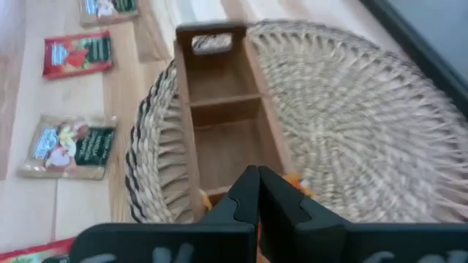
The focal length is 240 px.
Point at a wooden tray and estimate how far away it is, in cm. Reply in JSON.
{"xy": [235, 139], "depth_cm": 23.4}
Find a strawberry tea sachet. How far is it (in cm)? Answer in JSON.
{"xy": [78, 53], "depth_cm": 28.7}
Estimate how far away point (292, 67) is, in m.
0.298
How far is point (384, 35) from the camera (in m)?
0.346
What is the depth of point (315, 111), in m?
0.267
